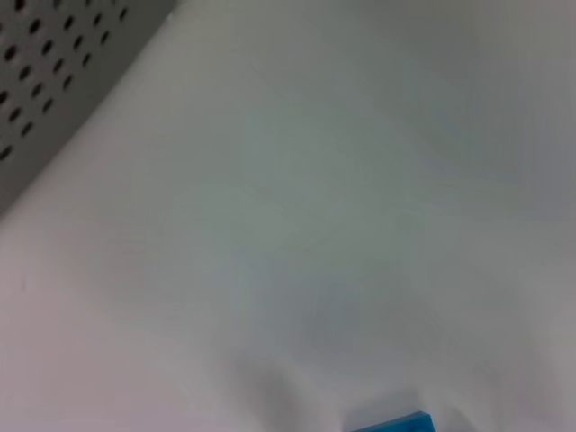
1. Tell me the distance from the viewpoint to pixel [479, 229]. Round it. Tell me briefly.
Somewhere near 22 cm.
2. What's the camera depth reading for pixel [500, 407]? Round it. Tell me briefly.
Close to 21 cm.
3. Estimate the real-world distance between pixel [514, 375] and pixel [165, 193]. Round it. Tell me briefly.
Straight line: 15 cm.
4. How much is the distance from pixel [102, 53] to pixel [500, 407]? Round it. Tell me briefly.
19 cm or so.
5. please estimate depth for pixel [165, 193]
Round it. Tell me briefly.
Looks like 22 cm.
